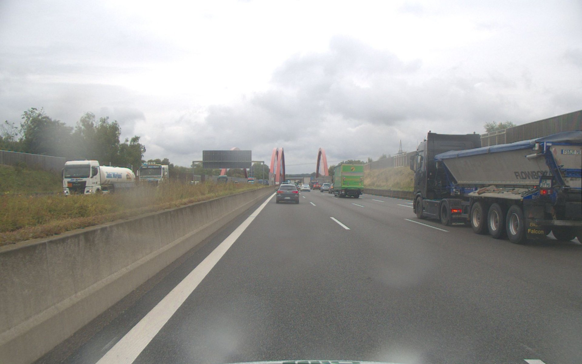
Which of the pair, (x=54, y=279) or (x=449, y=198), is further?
(x=449, y=198)

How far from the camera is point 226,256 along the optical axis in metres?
10.1

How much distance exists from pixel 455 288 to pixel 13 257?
593cm

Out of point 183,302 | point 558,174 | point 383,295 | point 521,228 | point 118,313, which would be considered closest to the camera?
point 118,313

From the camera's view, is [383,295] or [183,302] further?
[383,295]

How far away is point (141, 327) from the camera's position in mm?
5183

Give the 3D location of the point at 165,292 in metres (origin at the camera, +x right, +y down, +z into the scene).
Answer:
(-1.81, 1.50, 6.79)

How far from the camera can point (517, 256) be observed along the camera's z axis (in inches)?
436

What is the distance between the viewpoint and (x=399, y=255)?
10.8 m

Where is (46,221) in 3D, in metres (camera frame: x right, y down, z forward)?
(-3.92, 0.63, 7.70)

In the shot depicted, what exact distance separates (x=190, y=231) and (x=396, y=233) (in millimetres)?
7285

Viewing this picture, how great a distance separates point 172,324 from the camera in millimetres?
5460

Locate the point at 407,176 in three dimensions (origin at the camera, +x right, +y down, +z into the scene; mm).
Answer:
(17788, -383, 77779)

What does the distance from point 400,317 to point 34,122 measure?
82.1 metres

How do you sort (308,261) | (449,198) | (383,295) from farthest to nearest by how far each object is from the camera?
(449,198) > (308,261) > (383,295)

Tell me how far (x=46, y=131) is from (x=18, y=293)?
268 feet

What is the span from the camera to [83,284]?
17.3 feet

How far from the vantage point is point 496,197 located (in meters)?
15.0

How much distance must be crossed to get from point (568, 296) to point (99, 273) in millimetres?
6340

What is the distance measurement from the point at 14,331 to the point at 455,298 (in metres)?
5.26

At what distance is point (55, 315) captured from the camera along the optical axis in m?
4.53

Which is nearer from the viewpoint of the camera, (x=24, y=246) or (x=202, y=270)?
(x=24, y=246)

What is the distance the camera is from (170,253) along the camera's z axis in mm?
9021
